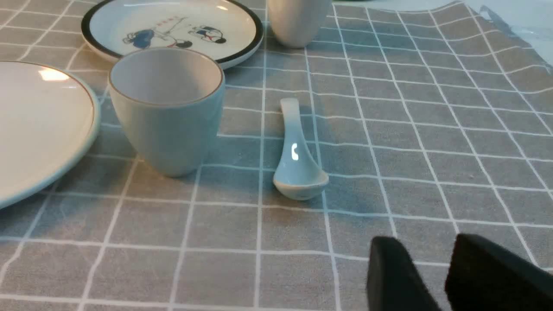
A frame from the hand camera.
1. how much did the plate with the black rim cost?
I can't tell its price from a photo.
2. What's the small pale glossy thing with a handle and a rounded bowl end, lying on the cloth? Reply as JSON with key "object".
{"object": "spoon"}
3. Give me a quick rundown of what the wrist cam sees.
A table with a grey cloth marked by a white grid holds some pale tableware. Two plates and two cups sit toward the left and back, with a short spoon near the middle. Dark gripper fingers show at the bottom right.
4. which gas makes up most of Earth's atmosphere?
Nitrogen, about 78%
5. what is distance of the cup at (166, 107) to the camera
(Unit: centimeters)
23.7
